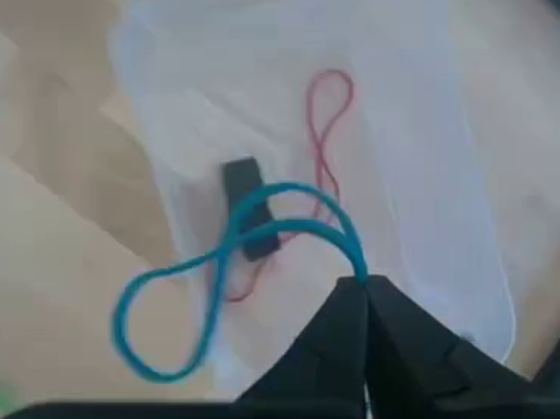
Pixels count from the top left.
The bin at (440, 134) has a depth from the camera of 30.0 cm.
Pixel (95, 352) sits 26.0 cm from the camera.
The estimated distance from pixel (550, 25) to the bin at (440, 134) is 10.9 cm.
